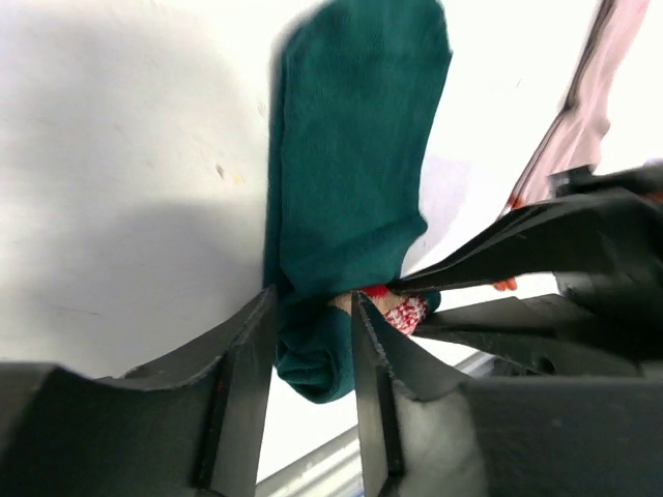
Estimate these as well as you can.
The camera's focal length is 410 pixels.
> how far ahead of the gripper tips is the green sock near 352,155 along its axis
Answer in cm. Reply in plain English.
5.3 cm in the pointing direction.
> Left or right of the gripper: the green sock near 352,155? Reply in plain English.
The green sock near 352,155? right.
